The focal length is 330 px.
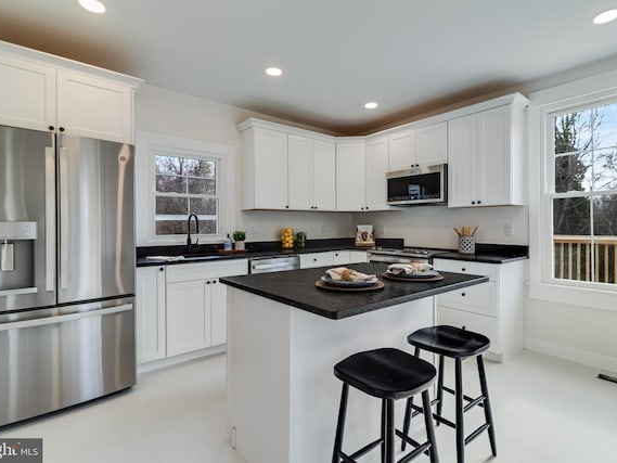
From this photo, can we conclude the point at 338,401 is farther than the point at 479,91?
No

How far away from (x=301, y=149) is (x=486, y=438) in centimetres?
332

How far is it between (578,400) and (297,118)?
3896 millimetres

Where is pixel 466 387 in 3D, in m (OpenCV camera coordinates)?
(1.18, 1.16, 2.45)

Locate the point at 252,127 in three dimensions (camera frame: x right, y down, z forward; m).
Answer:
(-0.63, -1.16, 3.73)

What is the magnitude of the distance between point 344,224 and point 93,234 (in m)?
3.40

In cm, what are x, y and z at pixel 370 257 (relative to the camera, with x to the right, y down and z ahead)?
(75, 32, 402)

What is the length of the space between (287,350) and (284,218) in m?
2.99

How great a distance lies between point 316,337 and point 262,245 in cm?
267

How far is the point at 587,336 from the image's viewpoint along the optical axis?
2890 mm

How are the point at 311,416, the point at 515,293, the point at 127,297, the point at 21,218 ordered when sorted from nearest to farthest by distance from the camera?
1. the point at 311,416
2. the point at 21,218
3. the point at 127,297
4. the point at 515,293

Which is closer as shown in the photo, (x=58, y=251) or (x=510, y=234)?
(x=58, y=251)

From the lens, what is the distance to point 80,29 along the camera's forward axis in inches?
93.4

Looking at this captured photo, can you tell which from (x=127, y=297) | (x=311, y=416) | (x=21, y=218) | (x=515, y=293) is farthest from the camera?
(x=515, y=293)

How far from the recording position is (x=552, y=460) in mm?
1708

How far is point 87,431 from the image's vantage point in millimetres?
2043

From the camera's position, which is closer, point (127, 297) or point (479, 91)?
point (127, 297)

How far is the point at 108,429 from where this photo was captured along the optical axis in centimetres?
205

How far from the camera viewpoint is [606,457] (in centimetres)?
172

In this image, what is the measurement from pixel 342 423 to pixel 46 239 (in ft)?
6.80

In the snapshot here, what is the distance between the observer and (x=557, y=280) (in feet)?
10.1

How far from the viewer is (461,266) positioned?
3.14 m

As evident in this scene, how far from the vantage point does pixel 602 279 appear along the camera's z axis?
113 inches
